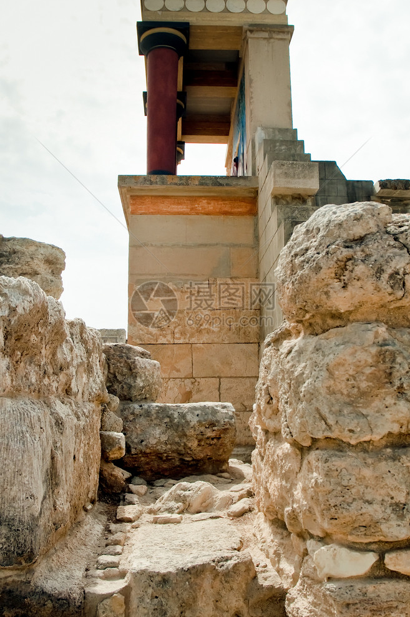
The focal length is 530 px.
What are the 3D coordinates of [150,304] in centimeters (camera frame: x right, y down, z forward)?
(-60, -4, 580)

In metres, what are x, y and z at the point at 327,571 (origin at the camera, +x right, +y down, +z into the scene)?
(0.31, 0.67, 1.35)

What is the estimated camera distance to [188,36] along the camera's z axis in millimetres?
7153

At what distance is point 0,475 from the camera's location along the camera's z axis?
1.46 metres

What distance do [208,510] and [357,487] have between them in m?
1.09

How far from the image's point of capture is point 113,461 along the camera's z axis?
2839mm

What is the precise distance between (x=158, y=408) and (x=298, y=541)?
1.56 m

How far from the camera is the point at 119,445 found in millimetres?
2630

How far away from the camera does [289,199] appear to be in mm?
5141

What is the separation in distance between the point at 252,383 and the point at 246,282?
1.14 meters

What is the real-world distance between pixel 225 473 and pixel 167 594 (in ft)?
4.66

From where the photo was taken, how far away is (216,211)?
6.08 m

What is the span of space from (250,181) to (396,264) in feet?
15.3

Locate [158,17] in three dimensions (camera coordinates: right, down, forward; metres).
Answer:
(-0.61, -3.87, 7.01)

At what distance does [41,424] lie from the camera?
5.36 ft

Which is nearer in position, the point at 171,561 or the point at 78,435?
the point at 171,561

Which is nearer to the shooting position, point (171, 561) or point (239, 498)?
point (171, 561)

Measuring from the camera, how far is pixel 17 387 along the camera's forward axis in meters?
1.62

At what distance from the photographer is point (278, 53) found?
6.68 m

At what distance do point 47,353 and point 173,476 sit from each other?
136 cm

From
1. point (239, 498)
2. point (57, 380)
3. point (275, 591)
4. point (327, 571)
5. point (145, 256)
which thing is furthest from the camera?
point (145, 256)

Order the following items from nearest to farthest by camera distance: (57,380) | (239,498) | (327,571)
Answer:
1. (327,571)
2. (57,380)
3. (239,498)

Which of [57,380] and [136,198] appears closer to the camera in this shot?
[57,380]
